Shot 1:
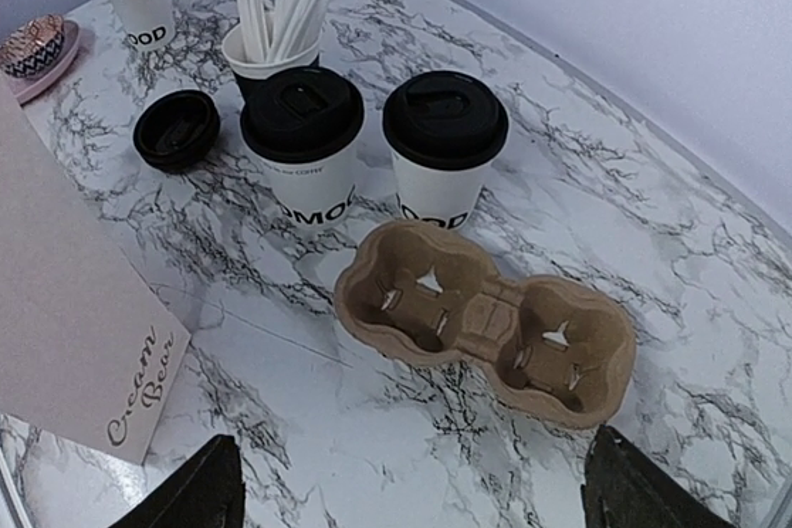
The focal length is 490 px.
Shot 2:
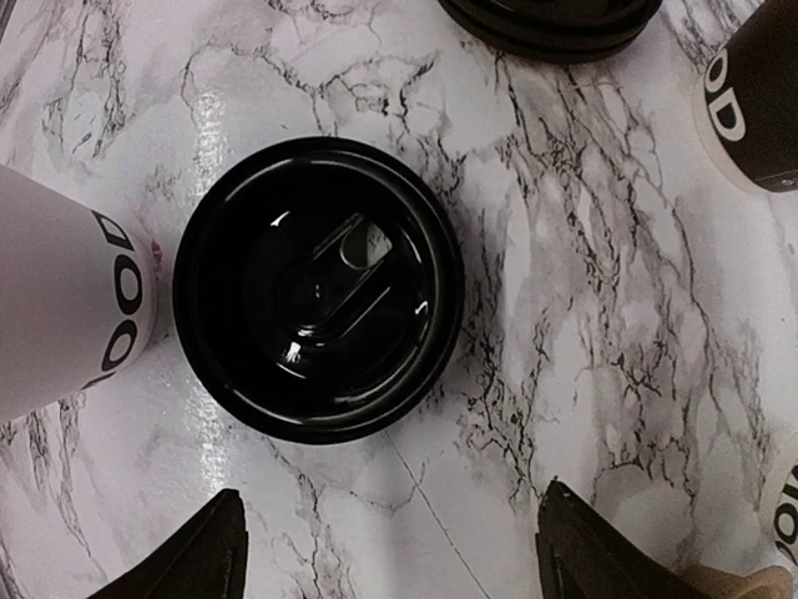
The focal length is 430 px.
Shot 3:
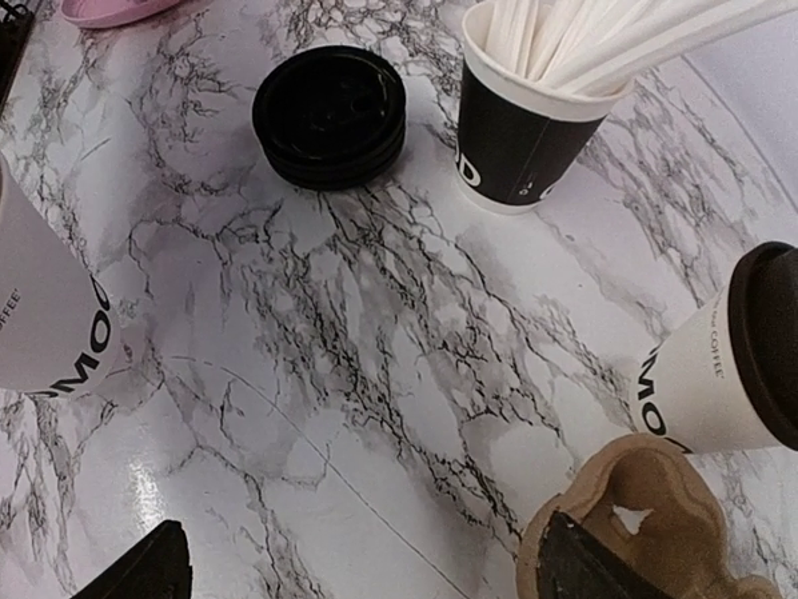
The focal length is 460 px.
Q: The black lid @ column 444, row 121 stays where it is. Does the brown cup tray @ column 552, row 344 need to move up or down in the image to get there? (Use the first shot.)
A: up
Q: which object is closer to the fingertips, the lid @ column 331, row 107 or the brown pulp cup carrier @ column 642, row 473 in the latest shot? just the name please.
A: the brown pulp cup carrier
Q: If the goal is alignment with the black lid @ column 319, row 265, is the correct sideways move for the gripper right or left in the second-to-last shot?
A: left
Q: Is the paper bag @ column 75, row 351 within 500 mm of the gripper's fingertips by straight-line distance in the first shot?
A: yes
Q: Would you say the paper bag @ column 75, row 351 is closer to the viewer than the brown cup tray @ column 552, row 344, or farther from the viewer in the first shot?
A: closer
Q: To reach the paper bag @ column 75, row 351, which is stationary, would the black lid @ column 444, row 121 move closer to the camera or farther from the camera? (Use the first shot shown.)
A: closer
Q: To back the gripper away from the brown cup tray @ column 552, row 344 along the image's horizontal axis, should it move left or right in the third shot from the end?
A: left
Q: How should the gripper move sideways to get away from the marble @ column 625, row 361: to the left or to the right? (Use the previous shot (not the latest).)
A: left
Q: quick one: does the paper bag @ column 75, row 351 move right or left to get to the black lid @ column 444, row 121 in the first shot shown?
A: right
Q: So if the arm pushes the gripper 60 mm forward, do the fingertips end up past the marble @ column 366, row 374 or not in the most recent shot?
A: no
